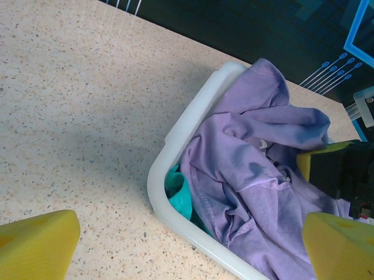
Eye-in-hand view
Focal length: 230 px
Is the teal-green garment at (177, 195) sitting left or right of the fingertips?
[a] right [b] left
b
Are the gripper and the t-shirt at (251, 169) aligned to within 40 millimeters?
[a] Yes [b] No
b
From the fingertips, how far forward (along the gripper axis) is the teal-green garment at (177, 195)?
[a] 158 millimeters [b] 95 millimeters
b
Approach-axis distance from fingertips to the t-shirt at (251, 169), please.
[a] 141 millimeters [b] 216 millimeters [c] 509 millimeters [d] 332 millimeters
a
